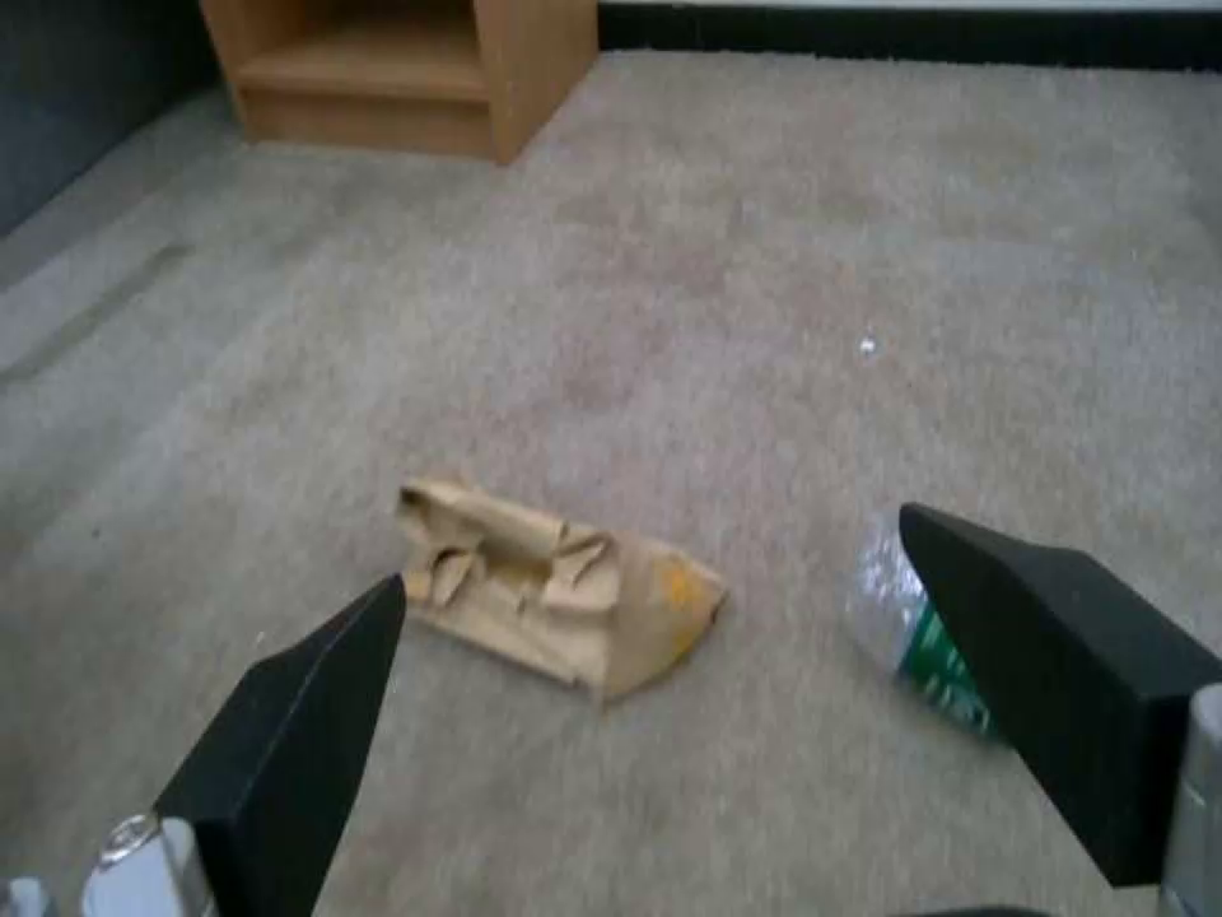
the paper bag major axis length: 16.0 cm
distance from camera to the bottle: 27.7 cm
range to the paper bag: 30.2 cm
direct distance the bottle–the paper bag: 16.2 cm
